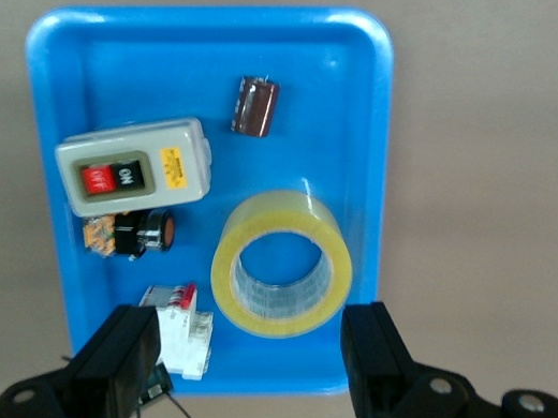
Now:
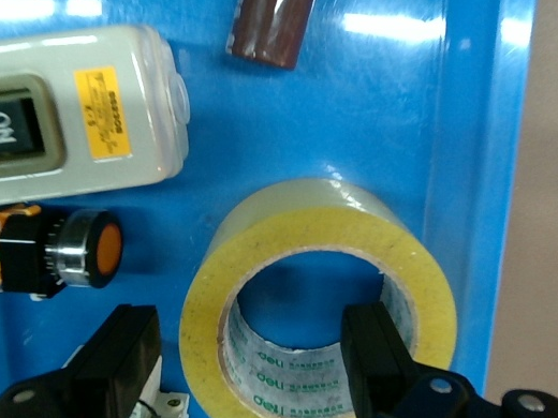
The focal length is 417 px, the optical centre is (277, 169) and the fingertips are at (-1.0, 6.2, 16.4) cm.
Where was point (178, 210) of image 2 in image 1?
[205, 208]
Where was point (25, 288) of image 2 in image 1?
[127, 253]
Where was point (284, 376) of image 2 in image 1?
[267, 300]
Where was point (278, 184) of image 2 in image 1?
[261, 194]
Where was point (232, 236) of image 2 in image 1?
[236, 224]
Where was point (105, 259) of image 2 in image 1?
[168, 237]
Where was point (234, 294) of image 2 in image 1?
[238, 255]
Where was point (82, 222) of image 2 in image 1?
[156, 217]
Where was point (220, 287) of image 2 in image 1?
[231, 249]
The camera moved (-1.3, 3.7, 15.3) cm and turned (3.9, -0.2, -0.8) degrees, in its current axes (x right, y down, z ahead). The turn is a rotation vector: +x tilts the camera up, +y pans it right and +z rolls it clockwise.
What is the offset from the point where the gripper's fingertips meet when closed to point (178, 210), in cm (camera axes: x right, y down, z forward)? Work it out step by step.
Match in image 1: (205, 208)
Lens distortion: small
Corrected for the turn = (205, 208) rotated by (-3.9, 0.2, 0.8) degrees = (205, 236)
Shift in x = 205 − 178 = 27 px
Pixels from centre = 205 − 277 = -72 px
Depth = (focal length × move right − pixels from centre × move ahead) / shift = (417 × (-1.3) − (-72) × 15.3) / 27 = (-542.1 − (-1101.6)) / 27 = 559.5 / 27 = 20.7 cm
Right of the camera = (x − centre x) × depth / focal length = (178 − 277) × 20.7 / 417 = -4.9 cm
Down from the camera = (y − centre y) × depth / focal length = (210 − 169) × 20.7 / 417 = 2.0 cm
Offset = (right, down, depth) − fingertips = (-4.9, 2.0, 20.7) − (-1.0, 6.2, 16.4) = (-3.9, -4.2, 4.3) cm
Between the fingers? no
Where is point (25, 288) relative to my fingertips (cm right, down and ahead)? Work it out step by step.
Match in image 1: (127, 253)
Lens distortion: small
Corrected for the turn = (127, 253) rotated by (-3.9, 0.2, 0.8) degrees = (125, 281)
Shift in x = 125 − 25 = 100 px
Pixels from centre = 125 − 277 = -152 px
Depth = (focal length × move right − pixels from centre × move ahead) / shift = (417 × (-1.3) − (-152) × 15.3) / 100 = (-542.1 − (-2325.6)) / 100 = 1783.5 / 100 = 17.8 cm
Right of the camera = (x − centre x) × depth / focal length = (25 − 277) × 17.8 / 417 = -10.8 cm
Down from the camera = (y − centre y) × depth / focal length = (288 − 169) × 17.8 / 417 = 5.1 cm
Offset = (right, down, depth) − fingertips = (-10.8, 5.1, 17.8) − (-1.0, 6.2, 16.4) = (-9.8, -1.1, 1.4) cm
Between the fingers? no
